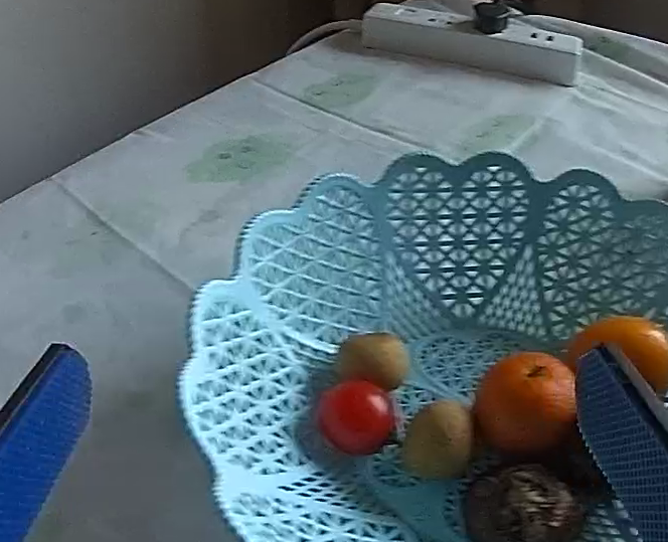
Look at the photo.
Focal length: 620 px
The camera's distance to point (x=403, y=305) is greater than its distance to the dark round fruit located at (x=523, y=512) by 4in.
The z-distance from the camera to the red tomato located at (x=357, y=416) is 8in.
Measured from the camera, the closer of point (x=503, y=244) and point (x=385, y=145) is point (x=503, y=244).
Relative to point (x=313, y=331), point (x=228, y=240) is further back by 3in.
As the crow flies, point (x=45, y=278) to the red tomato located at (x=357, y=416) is 7in.
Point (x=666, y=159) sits 15in from the camera.
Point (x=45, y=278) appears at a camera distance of 11in.
